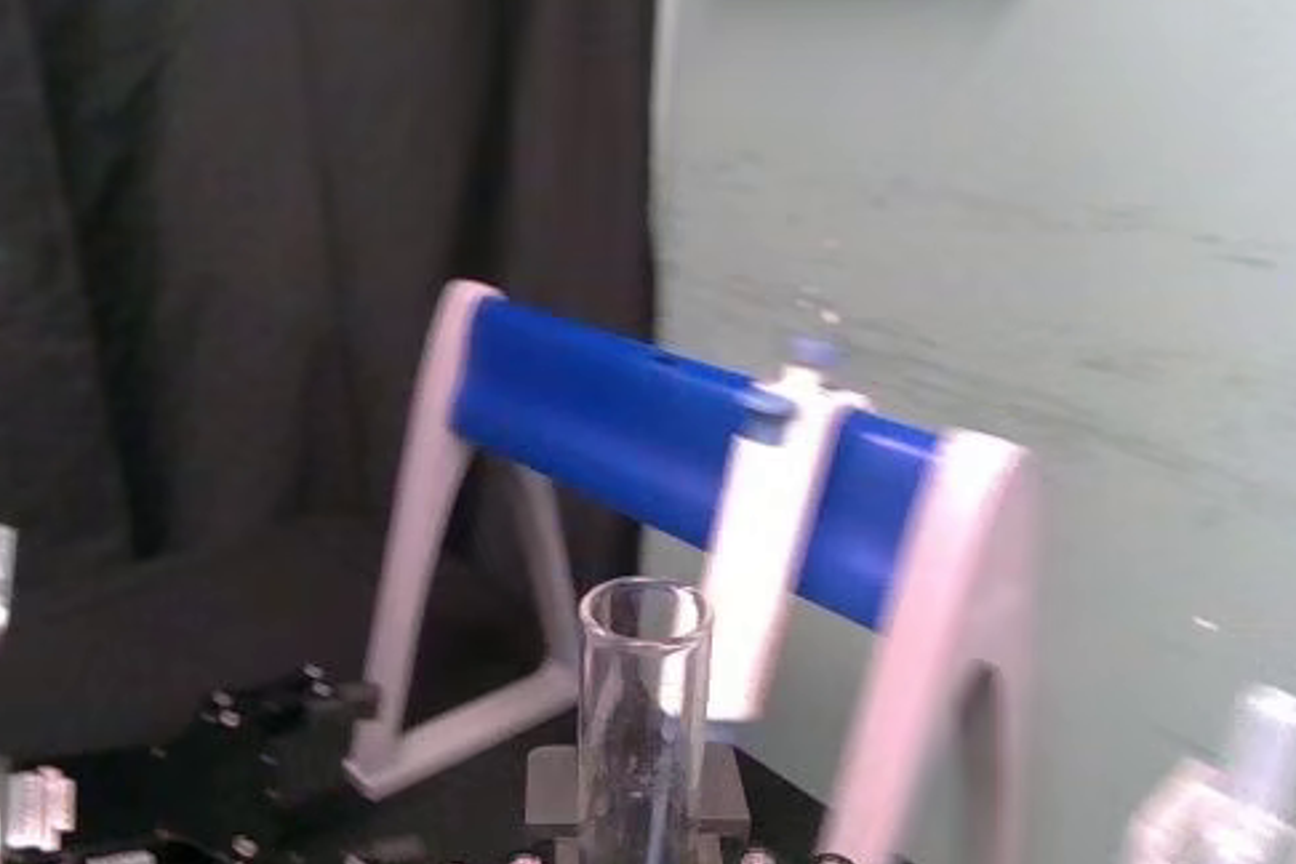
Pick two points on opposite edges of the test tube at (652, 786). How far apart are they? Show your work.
True size ≈ 1.5 cm
Edges: (580, 786), (697, 786)
Apparent size = 697 - 580 = 117 px
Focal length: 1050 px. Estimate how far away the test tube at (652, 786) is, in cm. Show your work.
Depth = focal length × true size / apparent size = 1050 × 1.5 / 117 = 13.5 cm
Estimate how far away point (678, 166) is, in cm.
93.9
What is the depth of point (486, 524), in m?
1.000
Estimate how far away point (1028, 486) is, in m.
0.339
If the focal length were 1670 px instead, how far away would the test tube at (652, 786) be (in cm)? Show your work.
Depth = focal length × true size / apparent size = 1670 × 1.5 / 117 = 21.4 cm
